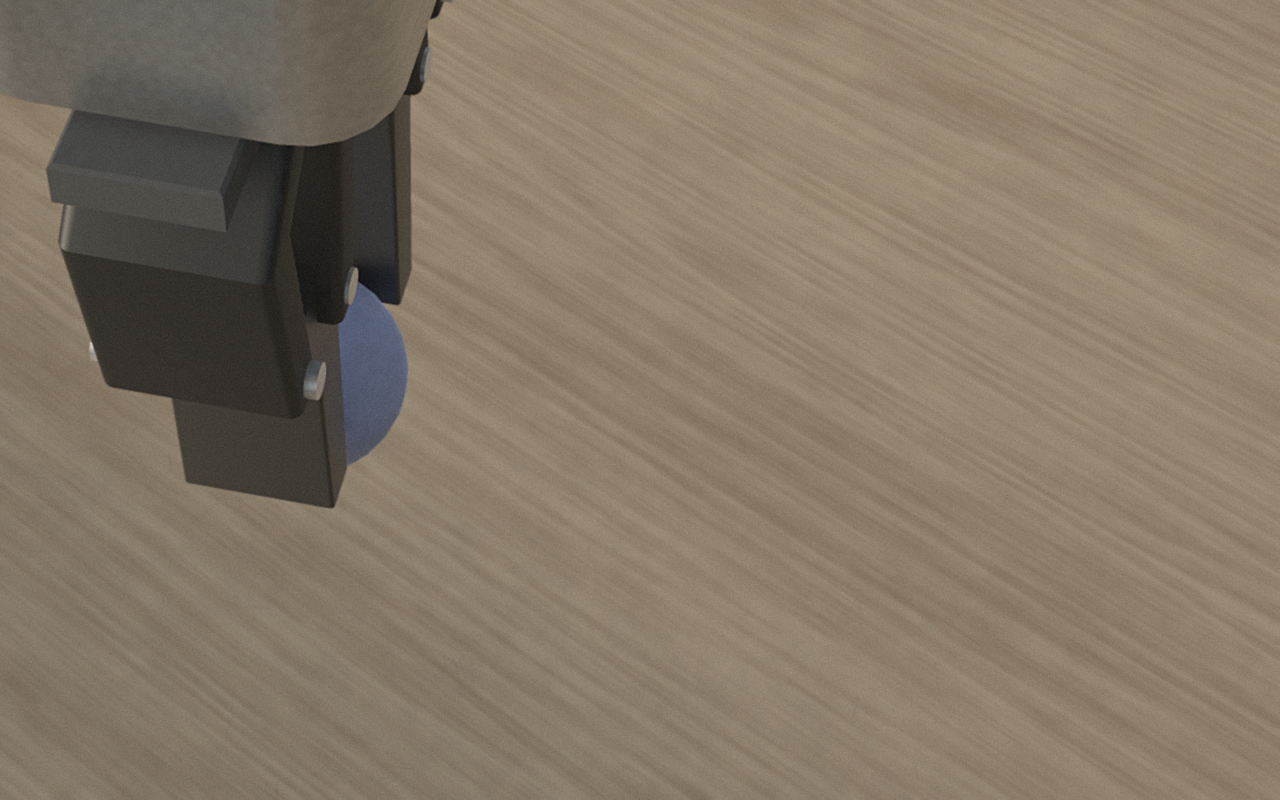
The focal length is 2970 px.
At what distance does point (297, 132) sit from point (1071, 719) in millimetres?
1165

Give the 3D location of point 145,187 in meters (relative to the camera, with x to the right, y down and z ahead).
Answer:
(-0.050, -0.022, 0.302)

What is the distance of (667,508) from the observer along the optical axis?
60.41 inches

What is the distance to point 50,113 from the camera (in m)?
1.785

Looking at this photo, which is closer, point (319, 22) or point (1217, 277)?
point (319, 22)

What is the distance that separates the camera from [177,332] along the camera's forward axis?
0.331 metres

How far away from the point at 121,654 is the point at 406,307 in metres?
0.290

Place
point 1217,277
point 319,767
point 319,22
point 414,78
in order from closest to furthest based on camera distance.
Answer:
point 319,22
point 414,78
point 319,767
point 1217,277

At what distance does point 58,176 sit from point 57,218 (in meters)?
1.437

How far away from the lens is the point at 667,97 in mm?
1797

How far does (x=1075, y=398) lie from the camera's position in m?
1.596

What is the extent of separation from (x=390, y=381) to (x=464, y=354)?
1.231 meters

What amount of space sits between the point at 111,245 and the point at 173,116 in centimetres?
2.2

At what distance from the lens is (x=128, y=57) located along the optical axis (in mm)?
297

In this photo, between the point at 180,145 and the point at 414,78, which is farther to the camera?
the point at 414,78

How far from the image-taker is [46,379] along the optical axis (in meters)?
1.609

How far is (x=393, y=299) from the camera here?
0.408 metres

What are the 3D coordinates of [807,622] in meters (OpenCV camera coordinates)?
(0.083, 0.111, 1.475)

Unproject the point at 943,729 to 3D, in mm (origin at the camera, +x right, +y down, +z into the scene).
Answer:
(146, 158, 1423)

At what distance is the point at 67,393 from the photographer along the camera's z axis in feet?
5.250

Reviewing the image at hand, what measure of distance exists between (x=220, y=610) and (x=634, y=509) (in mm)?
219

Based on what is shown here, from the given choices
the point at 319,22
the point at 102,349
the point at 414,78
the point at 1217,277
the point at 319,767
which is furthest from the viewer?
the point at 1217,277
